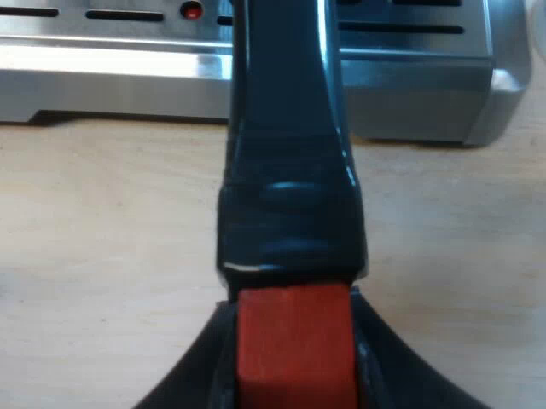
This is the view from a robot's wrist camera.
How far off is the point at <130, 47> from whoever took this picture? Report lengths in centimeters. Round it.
24 cm.

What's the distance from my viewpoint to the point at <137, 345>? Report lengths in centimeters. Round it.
26 cm.

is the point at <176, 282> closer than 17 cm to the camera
No.

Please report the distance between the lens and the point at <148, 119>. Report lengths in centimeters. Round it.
30 cm.

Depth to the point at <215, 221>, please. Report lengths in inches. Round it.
11 in.

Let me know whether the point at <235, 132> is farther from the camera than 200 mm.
No.

